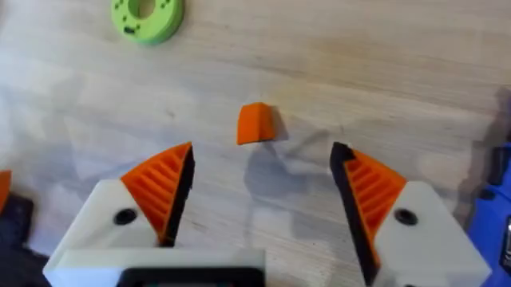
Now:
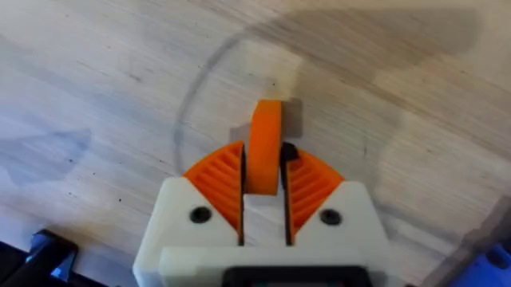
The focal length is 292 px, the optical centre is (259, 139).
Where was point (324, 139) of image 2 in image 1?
[306, 126]
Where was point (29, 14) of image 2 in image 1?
[108, 90]
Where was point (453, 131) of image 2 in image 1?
[404, 97]
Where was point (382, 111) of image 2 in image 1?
[343, 95]
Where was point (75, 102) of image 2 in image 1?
[134, 140]
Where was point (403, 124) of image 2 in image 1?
[362, 101]
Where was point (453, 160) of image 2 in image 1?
[414, 120]
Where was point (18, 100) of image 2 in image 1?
[99, 148]
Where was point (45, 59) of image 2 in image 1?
[116, 116]
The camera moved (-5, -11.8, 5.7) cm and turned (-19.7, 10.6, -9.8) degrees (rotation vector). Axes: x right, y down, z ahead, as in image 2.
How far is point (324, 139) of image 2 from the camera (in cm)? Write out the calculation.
Match in image 1: (306, 126)
Lens distortion: small
Without the rotation = (306, 126) rotated by (19.7, -10.6, 9.8) degrees = (263, 25)
Disparity in y = 25 - 139 = -114 px
Pixels from centre = 25 - 139 = -114 px
Depth = (focal length * move down - pixels from centre * move ahead) / disparity = (292 * (-11.8) - (-114) * 5.7) / (-114) = (-3445.6 - (-649.8)) / (-114) = -2795.8 / (-114) = 24.5 cm
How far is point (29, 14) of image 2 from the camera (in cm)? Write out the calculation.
Match in image 1: (108, 90)
Lens distortion: small
Without the rotation = (108, 90) rotated by (19.7, -10.6, 9.8) degrees = (23, -81)
Disparity in y = -81 - 14 = -95 px
Pixels from centre = -81 - 139 = -220 px
Depth = (focal length * move down - pixels from centre * move ahead) / disparity = (292 * (-11.8) - (-220) * 5.7) / (-95) = (-3445.6 - (-1254)) / (-95) = -2191.6 / (-95) = 23.1 cm
